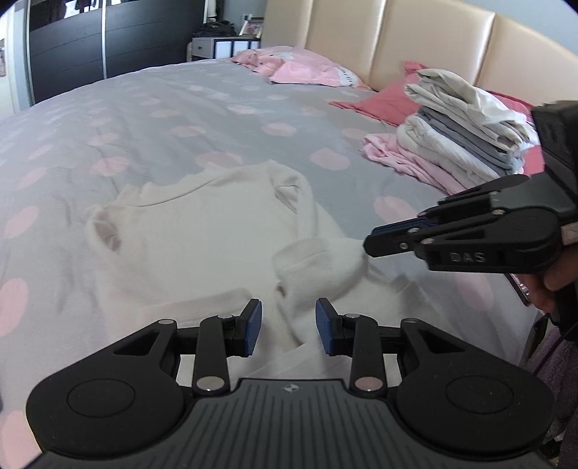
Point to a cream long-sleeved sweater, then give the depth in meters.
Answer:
(202,231), 0.278 meters

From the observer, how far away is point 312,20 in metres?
1.083

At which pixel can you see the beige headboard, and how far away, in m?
(434, 47), 0.720 m

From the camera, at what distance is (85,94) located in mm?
748

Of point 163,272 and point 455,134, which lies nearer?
point 163,272

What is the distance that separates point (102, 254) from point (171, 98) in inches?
24.65

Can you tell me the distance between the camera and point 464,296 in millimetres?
261

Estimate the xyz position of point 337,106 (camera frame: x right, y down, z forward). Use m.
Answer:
(0.133, -0.395, 0.719)

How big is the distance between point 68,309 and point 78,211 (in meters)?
0.153

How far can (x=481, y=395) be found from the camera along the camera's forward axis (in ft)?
0.150

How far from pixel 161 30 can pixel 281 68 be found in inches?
64.48

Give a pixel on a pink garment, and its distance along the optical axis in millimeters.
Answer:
(408,162), 454 millimeters

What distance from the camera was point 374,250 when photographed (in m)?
0.217

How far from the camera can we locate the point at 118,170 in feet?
1.135

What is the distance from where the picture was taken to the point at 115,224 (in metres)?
0.264

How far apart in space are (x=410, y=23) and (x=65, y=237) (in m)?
1.239

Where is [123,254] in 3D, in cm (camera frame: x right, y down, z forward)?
(-17.1, 1.4, 23.7)

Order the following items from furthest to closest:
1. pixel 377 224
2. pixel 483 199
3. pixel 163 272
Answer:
pixel 377 224, pixel 163 272, pixel 483 199

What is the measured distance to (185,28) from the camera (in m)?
1.645

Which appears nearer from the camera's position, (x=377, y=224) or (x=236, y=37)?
(x=377, y=224)
